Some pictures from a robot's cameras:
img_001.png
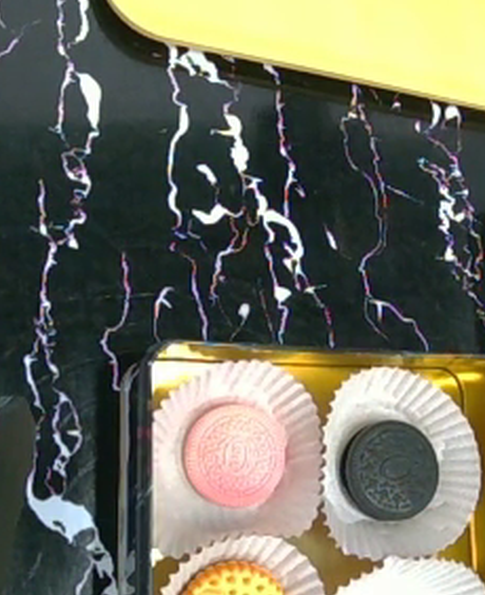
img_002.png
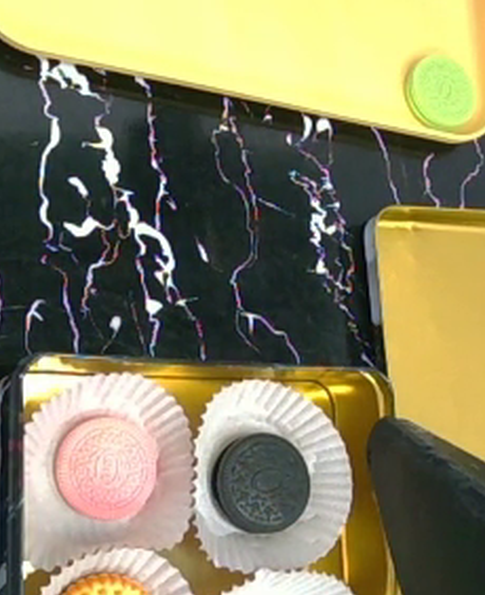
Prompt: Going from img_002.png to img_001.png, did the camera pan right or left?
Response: Left.

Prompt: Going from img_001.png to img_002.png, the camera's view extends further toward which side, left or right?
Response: Right.

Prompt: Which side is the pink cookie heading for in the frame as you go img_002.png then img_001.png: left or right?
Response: Right.

